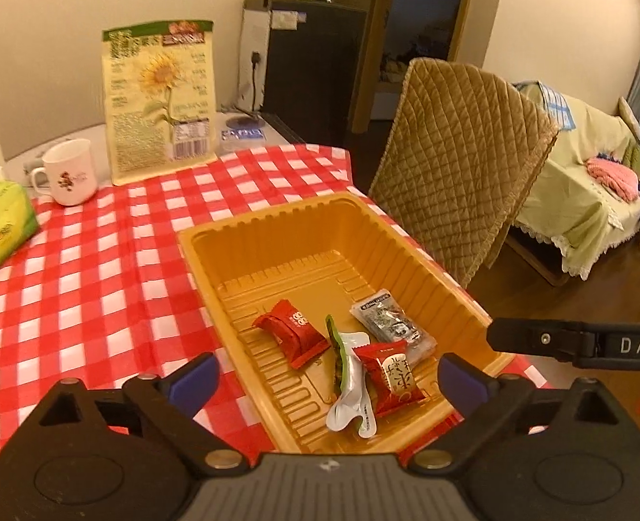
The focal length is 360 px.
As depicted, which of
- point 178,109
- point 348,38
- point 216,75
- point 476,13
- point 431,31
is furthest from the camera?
point 431,31

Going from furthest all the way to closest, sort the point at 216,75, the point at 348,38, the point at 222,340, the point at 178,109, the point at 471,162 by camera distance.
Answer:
1. the point at 216,75
2. the point at 348,38
3. the point at 471,162
4. the point at 178,109
5. the point at 222,340

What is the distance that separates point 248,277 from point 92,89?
1.037m

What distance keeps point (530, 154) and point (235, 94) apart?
100.1cm

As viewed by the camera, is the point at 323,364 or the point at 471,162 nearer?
the point at 323,364

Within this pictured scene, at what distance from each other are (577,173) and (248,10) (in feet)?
7.510

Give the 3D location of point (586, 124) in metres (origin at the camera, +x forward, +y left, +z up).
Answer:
(1.961, -1.962, 1.021)

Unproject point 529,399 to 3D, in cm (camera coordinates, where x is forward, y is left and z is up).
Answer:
(7.8, -5.6, -3.7)

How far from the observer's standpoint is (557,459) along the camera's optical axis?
0.050 metres

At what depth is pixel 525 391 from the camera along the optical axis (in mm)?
79

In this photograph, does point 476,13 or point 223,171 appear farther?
point 476,13

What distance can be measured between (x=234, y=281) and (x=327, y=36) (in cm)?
85.1

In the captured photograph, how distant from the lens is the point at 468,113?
75.8 cm

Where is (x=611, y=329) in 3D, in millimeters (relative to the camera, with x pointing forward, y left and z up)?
(121, -134, -31)

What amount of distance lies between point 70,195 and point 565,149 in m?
2.623

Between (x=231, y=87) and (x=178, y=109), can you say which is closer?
(x=178, y=109)

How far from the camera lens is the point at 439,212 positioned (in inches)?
35.57

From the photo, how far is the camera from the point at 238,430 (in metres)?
0.264

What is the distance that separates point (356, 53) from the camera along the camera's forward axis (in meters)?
0.967

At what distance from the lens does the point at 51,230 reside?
41.1 cm

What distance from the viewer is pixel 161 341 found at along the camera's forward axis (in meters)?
0.316

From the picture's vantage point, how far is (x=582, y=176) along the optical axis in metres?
1.980

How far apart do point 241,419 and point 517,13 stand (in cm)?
220.0
